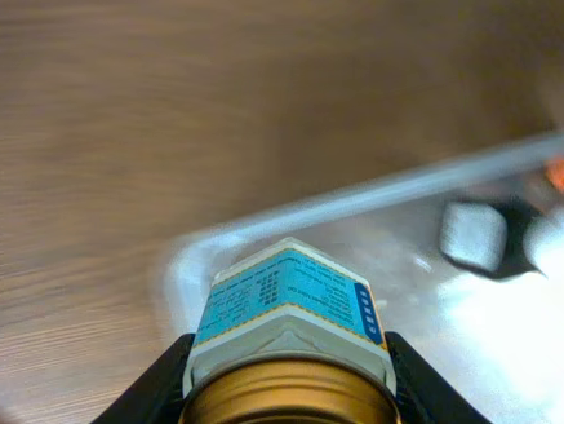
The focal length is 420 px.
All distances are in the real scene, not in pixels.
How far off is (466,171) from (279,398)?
0.29 meters

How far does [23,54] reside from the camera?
0.877 ft

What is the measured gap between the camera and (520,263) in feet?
0.76

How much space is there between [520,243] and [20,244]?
0.30 m

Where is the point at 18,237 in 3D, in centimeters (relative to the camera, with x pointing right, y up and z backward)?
(-16.7, -1.6, -27.0)

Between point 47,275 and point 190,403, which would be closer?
point 190,403

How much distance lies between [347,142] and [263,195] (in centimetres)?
7.1

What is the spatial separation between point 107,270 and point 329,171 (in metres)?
0.16

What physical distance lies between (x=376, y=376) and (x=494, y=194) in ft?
0.93

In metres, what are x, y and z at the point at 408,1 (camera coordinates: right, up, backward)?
(0.093, 0.153, -0.300)

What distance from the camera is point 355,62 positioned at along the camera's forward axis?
0.30 m

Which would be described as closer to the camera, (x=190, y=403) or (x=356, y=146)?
(x=190, y=403)

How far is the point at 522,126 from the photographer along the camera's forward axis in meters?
0.32

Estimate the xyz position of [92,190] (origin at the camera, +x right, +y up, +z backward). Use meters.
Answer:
(-0.123, 0.014, -0.275)

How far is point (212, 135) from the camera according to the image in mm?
284

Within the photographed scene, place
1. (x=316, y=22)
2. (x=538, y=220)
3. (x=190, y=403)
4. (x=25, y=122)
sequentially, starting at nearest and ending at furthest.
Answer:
(x=190, y=403), (x=538, y=220), (x=25, y=122), (x=316, y=22)

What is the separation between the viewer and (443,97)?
0.30 meters

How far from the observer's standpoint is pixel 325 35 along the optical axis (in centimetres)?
29.3

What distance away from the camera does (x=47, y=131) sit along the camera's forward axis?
0.27 m

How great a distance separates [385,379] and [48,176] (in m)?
0.26

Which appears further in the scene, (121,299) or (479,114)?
(479,114)

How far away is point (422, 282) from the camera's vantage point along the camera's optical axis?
0.31m

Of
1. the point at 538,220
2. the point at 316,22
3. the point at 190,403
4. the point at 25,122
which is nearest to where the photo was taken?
the point at 190,403
